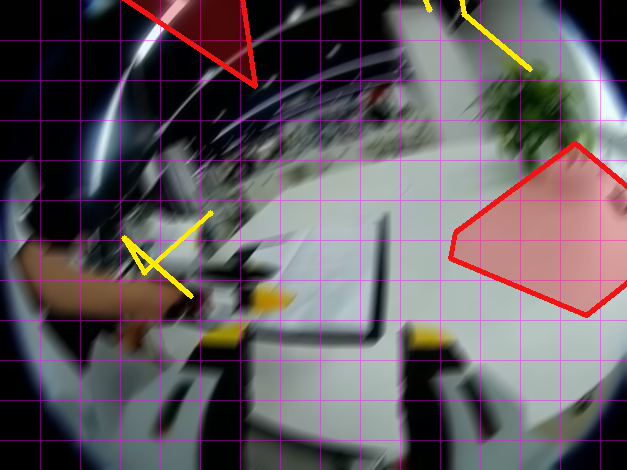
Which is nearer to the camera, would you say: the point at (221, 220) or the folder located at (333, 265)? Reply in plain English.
The folder located at (333, 265) is closer.
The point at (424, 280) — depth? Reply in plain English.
Around 26.7 cm.
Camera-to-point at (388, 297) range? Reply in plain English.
Estimated at 27.2 cm.
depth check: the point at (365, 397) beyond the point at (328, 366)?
no
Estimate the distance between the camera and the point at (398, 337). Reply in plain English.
Roughly 21.2 cm from the viewpoint.
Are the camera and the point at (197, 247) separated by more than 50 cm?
no
